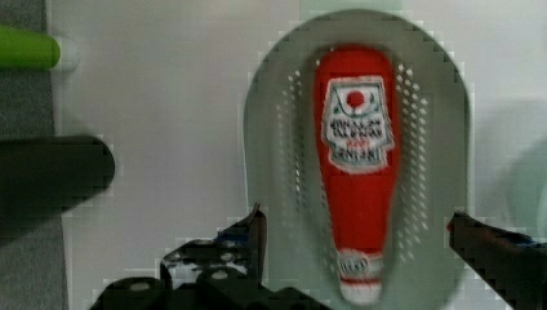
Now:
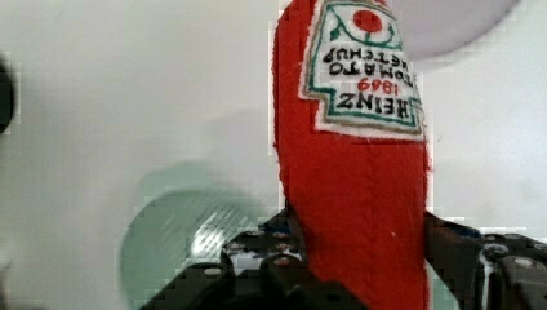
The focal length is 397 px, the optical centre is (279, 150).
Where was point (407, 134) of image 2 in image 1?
moved
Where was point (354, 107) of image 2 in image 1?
moved
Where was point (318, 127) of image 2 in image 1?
moved
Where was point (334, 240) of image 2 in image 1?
moved
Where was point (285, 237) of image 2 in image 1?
on the gripper
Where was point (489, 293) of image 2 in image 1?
on the gripper
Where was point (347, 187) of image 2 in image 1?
moved
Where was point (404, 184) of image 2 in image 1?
moved
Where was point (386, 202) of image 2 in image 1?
moved
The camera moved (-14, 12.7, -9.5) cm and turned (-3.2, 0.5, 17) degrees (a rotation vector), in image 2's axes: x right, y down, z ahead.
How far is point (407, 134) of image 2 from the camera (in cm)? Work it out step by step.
In image 1: it moved, so can't triangulate
Depth ≈ 14.5 cm
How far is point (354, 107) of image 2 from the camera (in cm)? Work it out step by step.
In image 1: it moved, so can't triangulate
Depth ≈ 14.2 cm
